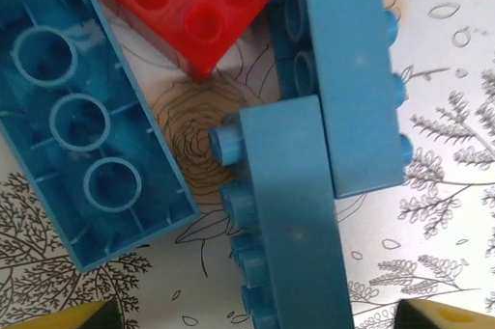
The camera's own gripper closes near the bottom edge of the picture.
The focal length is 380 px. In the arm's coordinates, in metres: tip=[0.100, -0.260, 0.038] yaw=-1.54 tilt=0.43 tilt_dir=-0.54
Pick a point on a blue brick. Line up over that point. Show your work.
Blue brick: pixel (32, 40)
Spot straight below the gripper: (254, 313)
Gap right in the image ≈ -0.048 m
Gap up in the image ≈ 0.068 m
Image right, in the arm's axes = (cos(yaw), sin(yaw)) = (cos(-1.54), sin(-1.54)) = (0.031, -1.000)
Image up, in the arm's axes = (-sin(yaw), cos(yaw)) = (1.000, 0.031)
Move = gap right × image right + gap up × image up = -0.048 × (0.031, -1.000) + 0.068 × (1.000, 0.031) = (0.067, 0.050) m
New position = tip + move = (0.100, -0.260) + (0.067, 0.050) = (0.167, -0.210) m
Distance to move = √(0.067² + 0.050²) = 0.084 m
Already lined up (within 0.02 m)? 0.084 ≥ 0.02, so no
